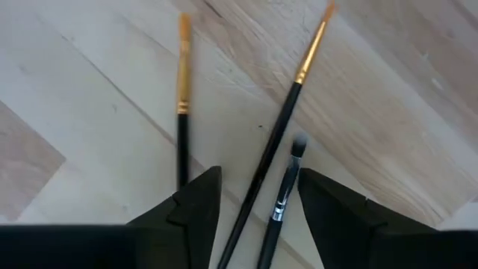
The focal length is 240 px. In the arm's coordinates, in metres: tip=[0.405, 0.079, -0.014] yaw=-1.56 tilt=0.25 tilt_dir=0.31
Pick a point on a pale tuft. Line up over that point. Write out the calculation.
Pale tuft: at (299, 140)
Going straight down, the gripper lands at: (262, 177)
Gap right in the picture ≈ 0.016 m
Gap up in the picture ≈ 0.017 m
Picture right, in the arm's axes = (cos(yaw), sin(yaw)) = (cos(-1.56), sin(-1.56)) = (0.011, -1.000)
Picture up, in the arm's axes = (-sin(yaw), cos(yaw)) = (1.000, 0.011)
Move = gap right × picture right + gap up × picture up = 0.016 × (0.011, -1.000) + 0.017 × (1.000, 0.011) = (0.017, -0.016) m
New position = tip + move = (0.405, 0.079) + (0.017, -0.016) = (0.422, 0.063) m
Length of the move = √(0.017² + (-0.016)²) = 0.023 m
Lined up to begin with (within 0.02 m)? 0.023 ≥ 0.02, so no
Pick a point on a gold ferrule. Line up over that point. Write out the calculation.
Gold ferrule: at (310, 55)
Going straight down, the gripper lands at: (262, 177)
Gap right in the picture ≈ 0.020 m
Gap up in the picture ≈ 0.053 m
Picture right, in the arm's axes = (cos(yaw), sin(yaw)) = (cos(-1.56), sin(-1.56)) = (0.011, -1.000)
Picture up, in the arm's axes = (-sin(yaw), cos(yaw)) = (1.000, 0.011)
Move = gap right × picture right + gap up × picture up = 0.020 × (0.011, -1.000) + 0.053 × (1.000, 0.011) = (0.053, -0.019) m
New position = tip + move = (0.405, 0.079) + (0.053, -0.019) = (0.458, 0.060) m
Length of the move = √(0.053² + (-0.019)²) = 0.056 m
Lined up to begin with (within 0.02 m)? 0.056 ≥ 0.02, so no
